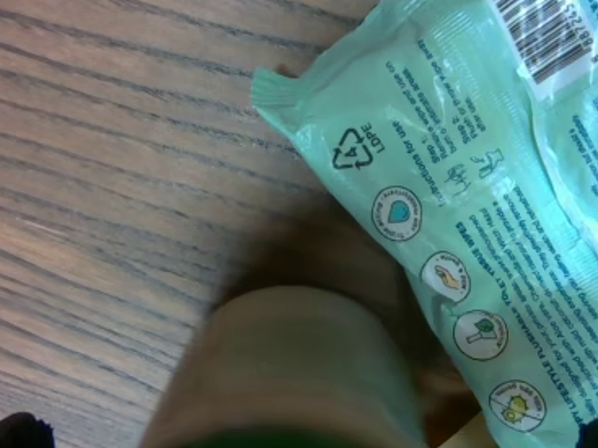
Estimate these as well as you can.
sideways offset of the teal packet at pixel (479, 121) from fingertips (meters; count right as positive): 0.033
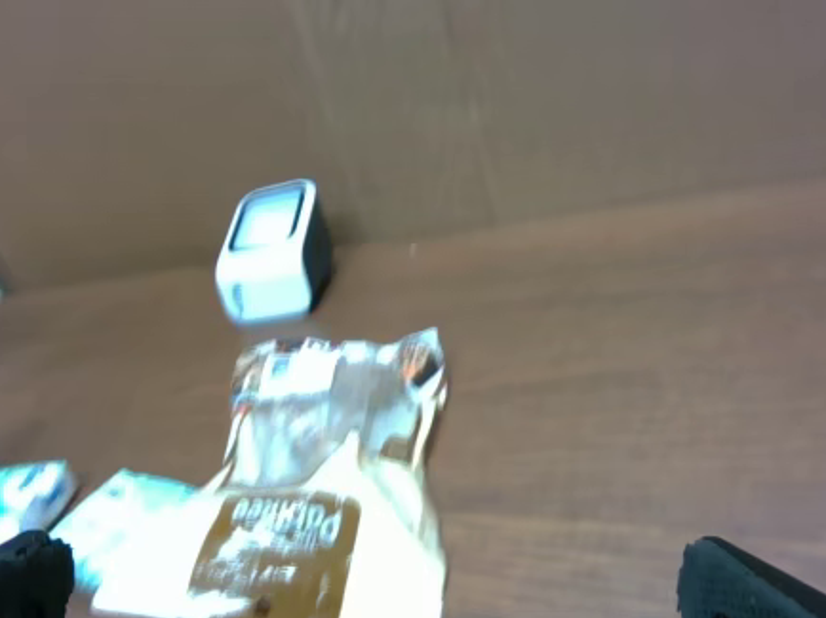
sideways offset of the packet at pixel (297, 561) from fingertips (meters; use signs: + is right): -0.041
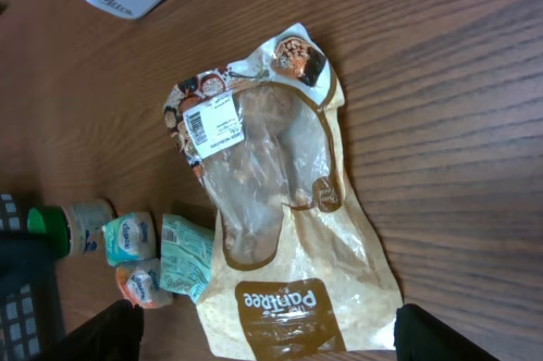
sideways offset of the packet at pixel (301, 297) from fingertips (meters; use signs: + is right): 0.016
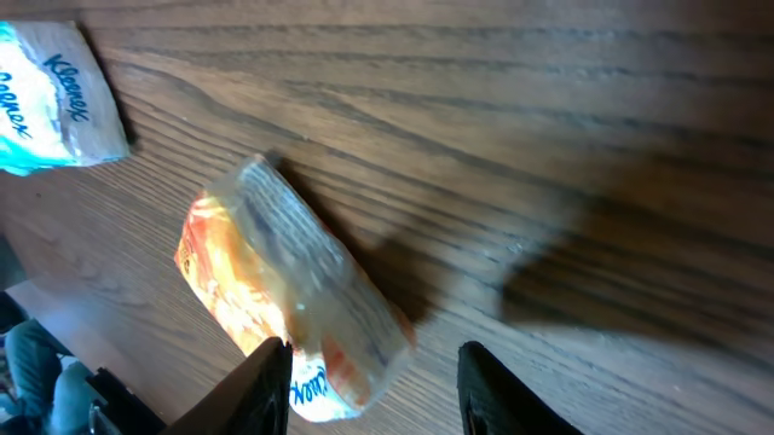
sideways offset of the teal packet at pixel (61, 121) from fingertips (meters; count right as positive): -0.118
